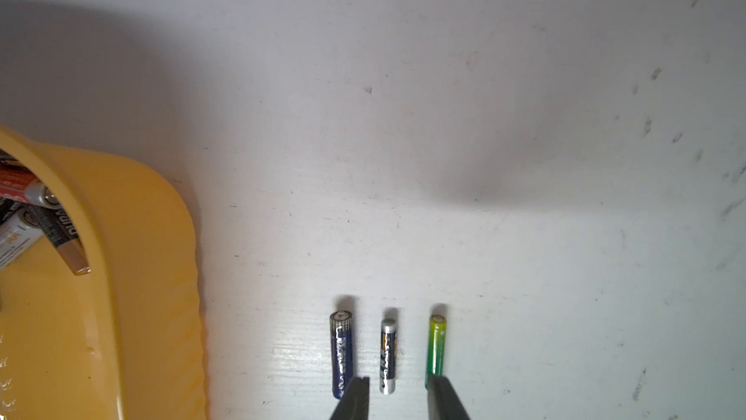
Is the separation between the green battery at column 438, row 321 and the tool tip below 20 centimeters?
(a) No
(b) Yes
(b) Yes
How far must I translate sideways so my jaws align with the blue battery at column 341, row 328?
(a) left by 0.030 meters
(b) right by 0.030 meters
(a) left by 0.030 meters
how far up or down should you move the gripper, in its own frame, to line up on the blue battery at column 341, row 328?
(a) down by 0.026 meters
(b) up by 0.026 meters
(a) down by 0.026 meters
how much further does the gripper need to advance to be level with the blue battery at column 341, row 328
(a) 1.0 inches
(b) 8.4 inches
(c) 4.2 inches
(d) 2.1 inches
(d) 2.1 inches
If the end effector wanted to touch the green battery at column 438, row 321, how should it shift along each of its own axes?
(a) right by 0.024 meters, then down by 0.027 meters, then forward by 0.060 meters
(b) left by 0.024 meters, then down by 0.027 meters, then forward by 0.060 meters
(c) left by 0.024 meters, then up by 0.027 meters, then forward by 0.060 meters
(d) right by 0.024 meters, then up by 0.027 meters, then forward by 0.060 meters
(a) right by 0.024 meters, then down by 0.027 meters, then forward by 0.060 meters
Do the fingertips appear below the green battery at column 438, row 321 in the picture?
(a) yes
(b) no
(a) yes
